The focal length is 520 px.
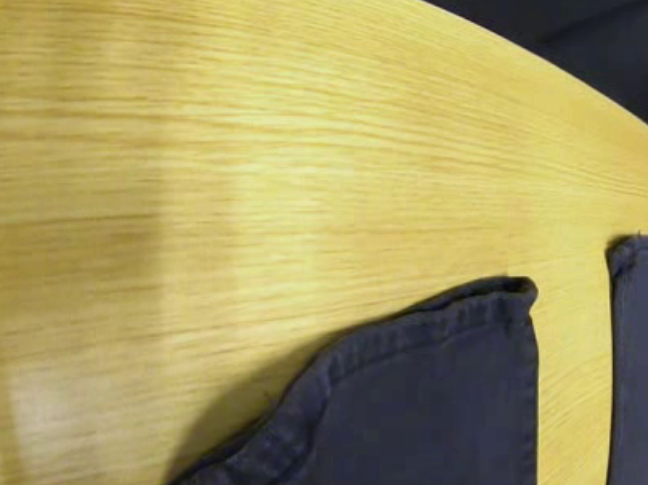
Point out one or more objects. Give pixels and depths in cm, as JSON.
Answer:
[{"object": "jeans", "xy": [423, 442], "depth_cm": 18.4}]

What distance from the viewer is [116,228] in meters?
0.130

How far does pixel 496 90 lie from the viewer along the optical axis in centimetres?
26.5

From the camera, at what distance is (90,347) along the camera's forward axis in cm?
12.0

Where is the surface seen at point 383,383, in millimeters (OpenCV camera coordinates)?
(22, 56, 175)

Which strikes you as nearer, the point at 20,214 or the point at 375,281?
the point at 20,214

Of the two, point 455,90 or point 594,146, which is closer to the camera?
point 455,90

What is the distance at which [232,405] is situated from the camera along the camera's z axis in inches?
5.61

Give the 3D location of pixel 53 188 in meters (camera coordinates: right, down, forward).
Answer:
(-0.069, -0.018, 0.121)

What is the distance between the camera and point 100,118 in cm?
13.1

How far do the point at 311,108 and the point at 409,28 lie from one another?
0.297ft

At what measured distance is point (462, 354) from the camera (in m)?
0.204

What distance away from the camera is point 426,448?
0.184 m

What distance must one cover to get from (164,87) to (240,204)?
0.048m

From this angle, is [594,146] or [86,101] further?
[594,146]

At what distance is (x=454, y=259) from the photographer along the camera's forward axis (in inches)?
8.60

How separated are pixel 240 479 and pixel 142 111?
0.124 m

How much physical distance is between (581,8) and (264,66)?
695mm
